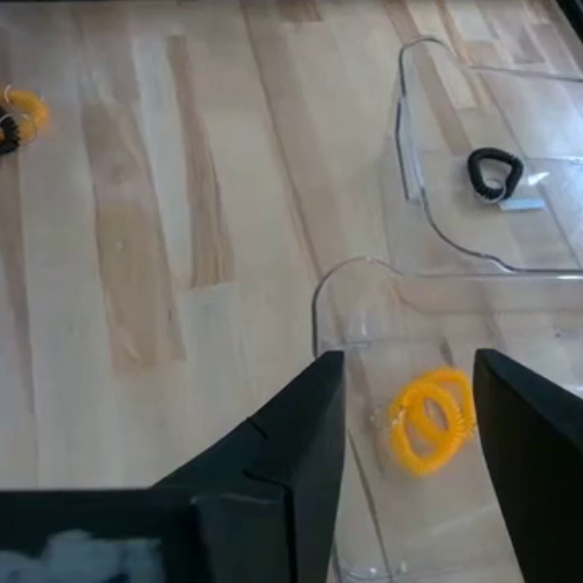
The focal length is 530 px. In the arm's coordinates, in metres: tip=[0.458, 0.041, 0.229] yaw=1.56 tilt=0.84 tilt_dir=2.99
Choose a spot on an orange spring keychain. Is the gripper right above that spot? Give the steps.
Orange spring keychain: pixel (446, 438)
Where the gripper would land: (326, 493)
Offset right in the picture ≈ 0.074 m
Offset up in the picture ≈ 0.034 m
Picture right, in the arm's axes = (cos(yaw), sin(yaw)) = (cos(1.56), sin(1.56)) = (0.011, 1.000)
Picture up, in the arm's axes = (-sin(yaw), cos(yaw)) = (-1.000, 0.011)
Move = offset right * picture right + offset up * picture up = 0.074 * (0.011, 1.000) + 0.034 * (-1.000, 0.011) = (-0.033, 0.074) m
New position = tip + move = (0.458, 0.041) + (-0.033, 0.074) = (0.425, 0.115) m
Length of the move = sqrt((-0.033)^2 + 0.074^2) = 0.081 m
Lined up (within 0.02 m)? 0.081 >= 0.02, so no
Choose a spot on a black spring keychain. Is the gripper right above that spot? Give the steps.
Black spring keychain: pixel (493, 195)
Where the gripper would land: (326, 493)
Offset right in the picture ≈ 0.127 m
Offset up in the picture ≈ 0.232 m
Picture right, in the arm's axes = (cos(yaw), sin(yaw)) = (cos(1.56), sin(1.56)) = (0.011, 1.000)
Picture up, in the arm's axes = (-sin(yaw), cos(yaw)) = (-1.000, 0.011)
Move = offset right * picture right + offset up * picture up = 0.127 * (0.011, 1.000) + 0.232 * (-1.000, 0.011) = (-0.231, 0.130) m
New position = tip + move = (0.458, 0.041) + (-0.231, 0.130) = (0.227, 0.171) m
Length of the move = sqrt((-0.231)^2 + 0.130^2) = 0.265 m
Lined up (within 0.02 m)? 0.265 >= 0.02, so no
